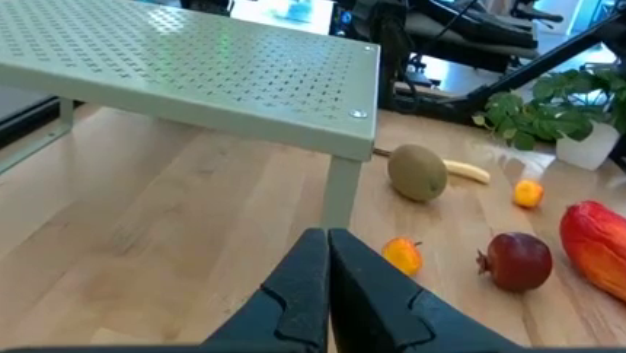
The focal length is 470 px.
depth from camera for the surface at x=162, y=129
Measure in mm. 539 mm
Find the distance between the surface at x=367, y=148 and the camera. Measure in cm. 21.9 cm
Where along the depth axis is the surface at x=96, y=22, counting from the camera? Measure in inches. 12.8 in
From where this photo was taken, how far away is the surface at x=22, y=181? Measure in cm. 39.9 cm
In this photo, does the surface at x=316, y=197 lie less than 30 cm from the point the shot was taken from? no
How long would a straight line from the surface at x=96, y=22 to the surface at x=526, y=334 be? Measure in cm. 37.9 cm
